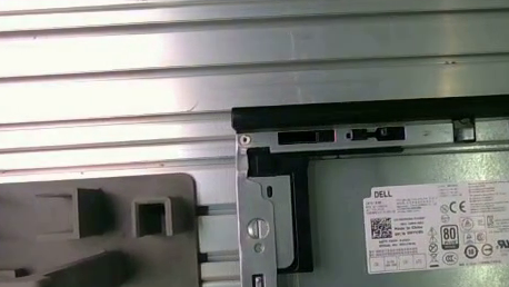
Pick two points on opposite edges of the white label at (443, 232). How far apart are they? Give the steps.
Physical size ≈ 4.2 cm
Opposite edges: (441, 184), (446, 268)
Size in pixels = √((446 - 441)² + (268 - 184)²) = 84 px
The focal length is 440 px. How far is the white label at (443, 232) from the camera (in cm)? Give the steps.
Depth = focal length · physical size / size in pixels = 440 · 4.2 / 84 = 22.0 cm
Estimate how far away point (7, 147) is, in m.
0.373
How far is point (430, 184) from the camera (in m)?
0.218
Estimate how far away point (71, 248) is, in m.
0.362
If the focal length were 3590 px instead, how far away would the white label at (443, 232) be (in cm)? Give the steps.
Depth = focal length · physical size / size in pixels = 3590 · 4.2 / 84 = 179.5 cm
